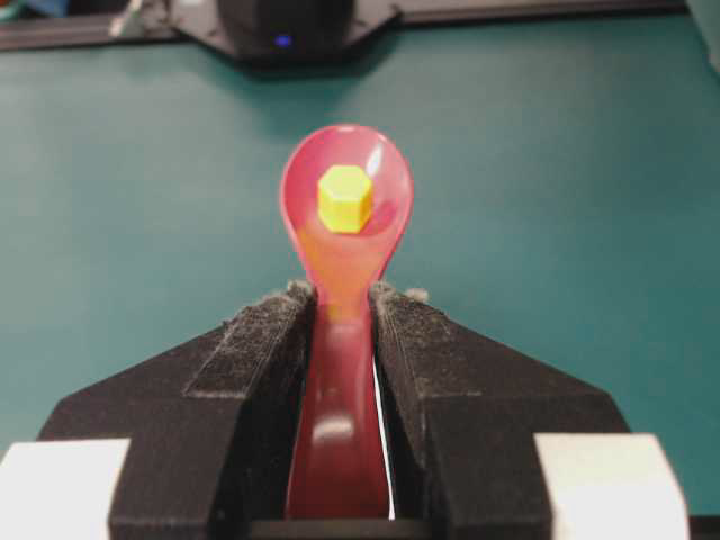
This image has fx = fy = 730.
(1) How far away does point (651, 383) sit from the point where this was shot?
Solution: 0.417 metres
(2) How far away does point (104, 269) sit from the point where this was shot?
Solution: 0.476 metres
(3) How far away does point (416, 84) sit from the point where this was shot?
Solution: 0.598 metres
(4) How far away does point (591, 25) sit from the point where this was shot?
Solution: 0.655 metres
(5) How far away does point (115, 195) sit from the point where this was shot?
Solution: 0.518 metres
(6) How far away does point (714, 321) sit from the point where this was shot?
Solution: 0.444 metres
